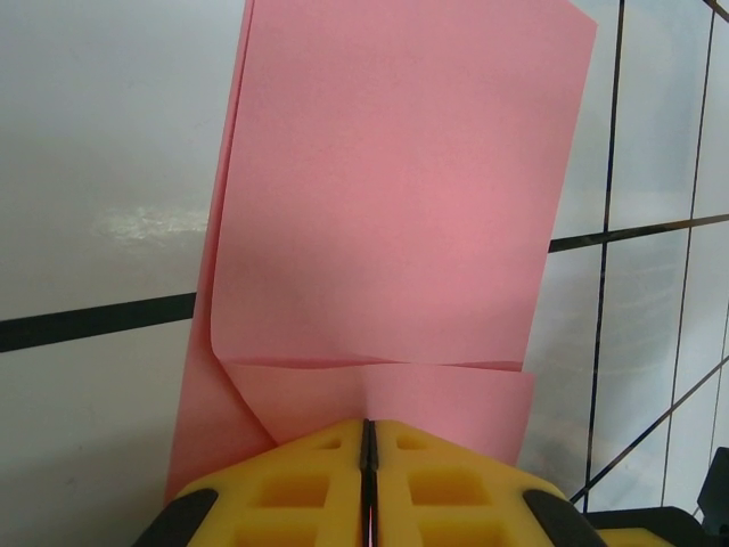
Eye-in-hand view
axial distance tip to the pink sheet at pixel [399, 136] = 2.7 cm
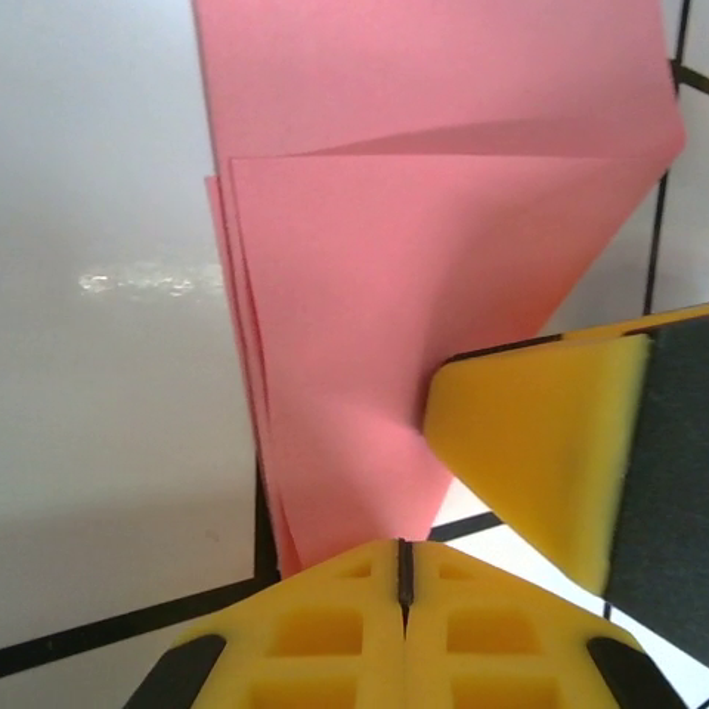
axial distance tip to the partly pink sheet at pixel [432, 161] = 3.4 cm
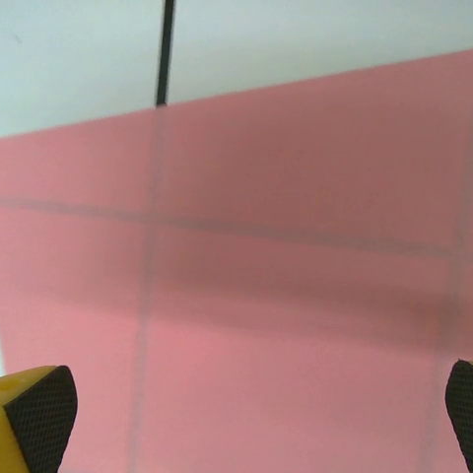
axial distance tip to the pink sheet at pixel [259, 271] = 4.4 cm
